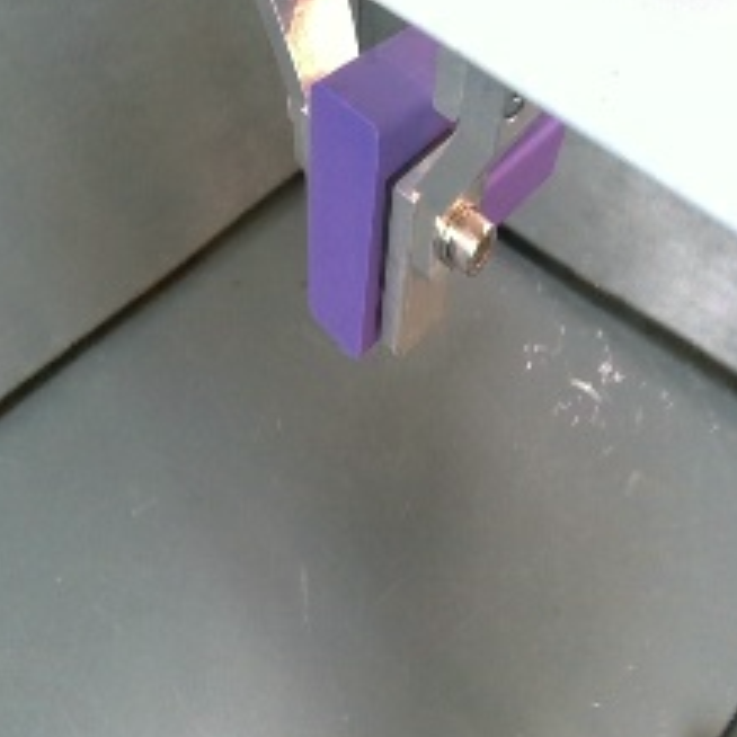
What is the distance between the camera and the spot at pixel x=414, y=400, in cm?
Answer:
Roughly 23.0 cm.
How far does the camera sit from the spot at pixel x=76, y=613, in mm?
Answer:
Roughly 174 mm.
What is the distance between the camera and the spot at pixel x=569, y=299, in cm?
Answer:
Roughly 26.9 cm.
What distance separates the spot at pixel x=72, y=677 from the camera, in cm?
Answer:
Roughly 16.4 cm.
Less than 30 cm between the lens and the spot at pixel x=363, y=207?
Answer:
Yes.
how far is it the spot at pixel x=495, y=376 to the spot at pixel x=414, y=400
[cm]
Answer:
Roughly 3.9 cm.
